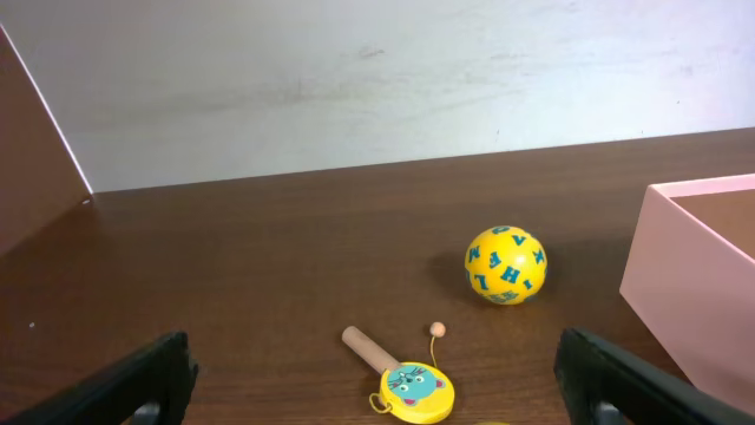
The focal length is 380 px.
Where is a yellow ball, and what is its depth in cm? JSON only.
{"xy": [504, 261], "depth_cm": 31.4}
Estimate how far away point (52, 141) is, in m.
0.626
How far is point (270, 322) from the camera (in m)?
0.356
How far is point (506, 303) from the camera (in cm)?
32.7
